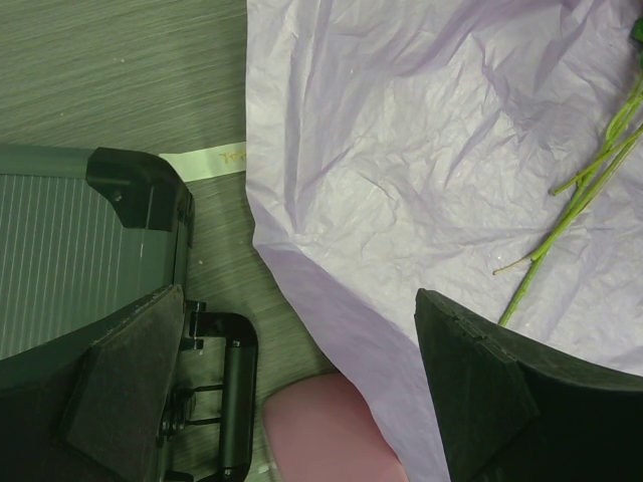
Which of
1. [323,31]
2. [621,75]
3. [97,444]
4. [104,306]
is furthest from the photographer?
[621,75]

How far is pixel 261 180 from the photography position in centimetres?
32.5

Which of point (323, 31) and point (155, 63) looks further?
point (155, 63)

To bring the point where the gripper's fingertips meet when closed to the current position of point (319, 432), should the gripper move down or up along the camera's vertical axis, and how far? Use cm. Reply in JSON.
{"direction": "down", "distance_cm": 9.7}

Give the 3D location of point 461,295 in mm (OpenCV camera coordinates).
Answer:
(122, 48, 382)

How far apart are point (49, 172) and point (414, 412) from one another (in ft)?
0.924

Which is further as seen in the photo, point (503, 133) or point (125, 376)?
point (503, 133)

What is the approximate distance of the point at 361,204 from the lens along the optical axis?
362 millimetres

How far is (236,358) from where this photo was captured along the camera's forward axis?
0.329 m

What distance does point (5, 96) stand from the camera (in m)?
0.346

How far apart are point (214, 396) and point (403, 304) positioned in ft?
0.559

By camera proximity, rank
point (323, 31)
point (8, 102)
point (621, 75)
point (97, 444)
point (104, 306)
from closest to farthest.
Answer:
point (97, 444) < point (104, 306) < point (323, 31) < point (8, 102) < point (621, 75)

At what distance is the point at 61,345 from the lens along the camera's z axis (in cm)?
8.9

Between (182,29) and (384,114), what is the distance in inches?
7.57

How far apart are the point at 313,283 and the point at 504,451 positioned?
0.246 m

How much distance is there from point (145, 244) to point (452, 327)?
19.7 cm

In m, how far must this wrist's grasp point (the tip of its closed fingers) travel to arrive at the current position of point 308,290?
0.167

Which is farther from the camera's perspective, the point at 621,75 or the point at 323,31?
the point at 621,75

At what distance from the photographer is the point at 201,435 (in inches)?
13.13

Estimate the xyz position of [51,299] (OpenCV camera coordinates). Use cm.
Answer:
(-15.4, 3.4, 24.0)

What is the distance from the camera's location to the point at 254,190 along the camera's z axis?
32.6cm

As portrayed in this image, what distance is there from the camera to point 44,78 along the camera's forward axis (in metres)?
0.352

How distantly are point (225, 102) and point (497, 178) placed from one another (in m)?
0.250

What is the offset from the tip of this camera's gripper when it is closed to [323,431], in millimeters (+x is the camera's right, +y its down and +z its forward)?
(10, 97, 113)

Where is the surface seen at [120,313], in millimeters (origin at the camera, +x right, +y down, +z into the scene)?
(-53, 19, 112)

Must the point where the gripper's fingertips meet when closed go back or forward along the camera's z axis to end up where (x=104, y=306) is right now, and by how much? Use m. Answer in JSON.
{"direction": "forward", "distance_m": 0.095}

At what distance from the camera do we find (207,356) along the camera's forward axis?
0.338 metres
